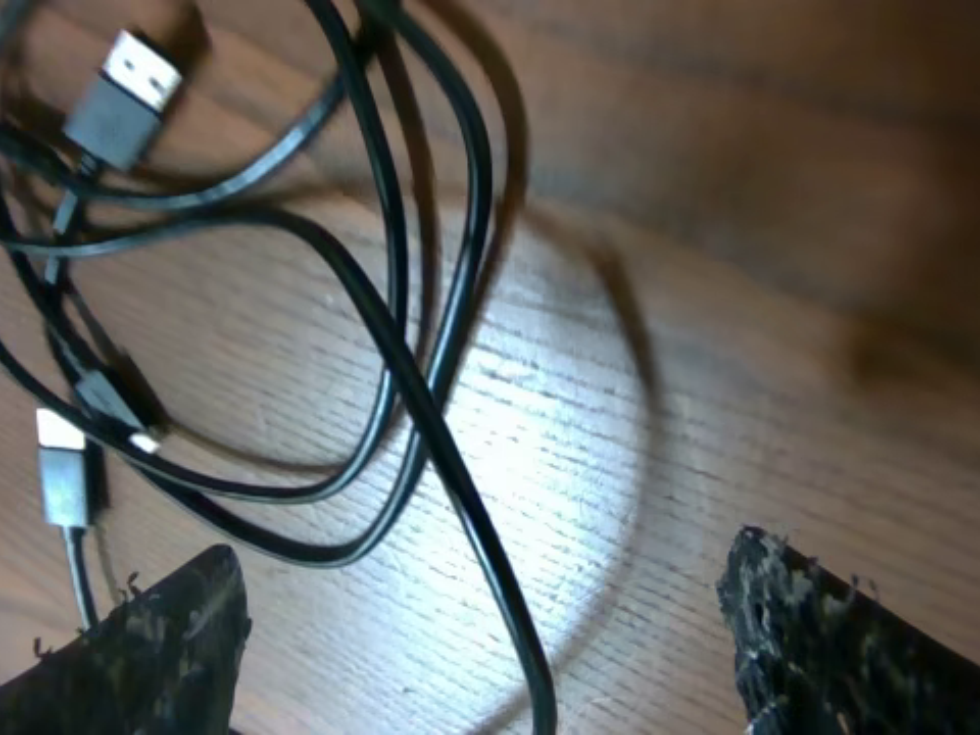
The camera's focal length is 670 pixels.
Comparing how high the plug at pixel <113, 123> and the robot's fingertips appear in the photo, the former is higher.
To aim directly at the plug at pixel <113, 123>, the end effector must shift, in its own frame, up.
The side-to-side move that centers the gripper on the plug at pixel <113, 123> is 0.080 meters left.
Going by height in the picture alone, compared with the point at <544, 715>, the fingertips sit higher.
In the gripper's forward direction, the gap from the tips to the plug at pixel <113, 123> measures 0.085 meters.
